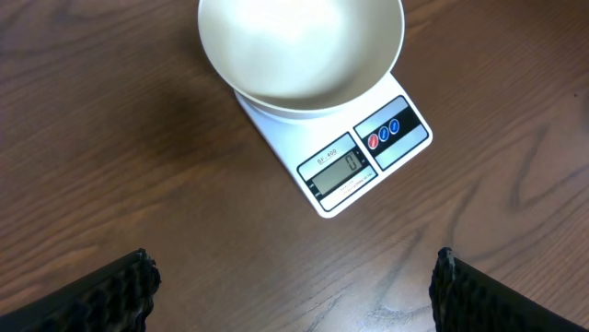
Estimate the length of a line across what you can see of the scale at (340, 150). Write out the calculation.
Real span: about 15.1 cm
Edge pixels: (280, 158), (393, 77)
Apparent span = sqrt((393 - 280)^2 + (158 - 77)^2) = 139 px
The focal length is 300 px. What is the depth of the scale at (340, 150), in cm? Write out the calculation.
Depth = focal length * real span / apparent span = 300 * 15.1 / 139 = 32.6 cm
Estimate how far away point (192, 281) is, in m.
0.292
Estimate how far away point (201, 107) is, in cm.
32.7
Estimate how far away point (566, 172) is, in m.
0.337
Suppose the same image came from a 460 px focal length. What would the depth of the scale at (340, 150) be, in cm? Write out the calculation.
Depth = focal length * real span / apparent span = 460 * 15.1 / 139 = 50.0 cm
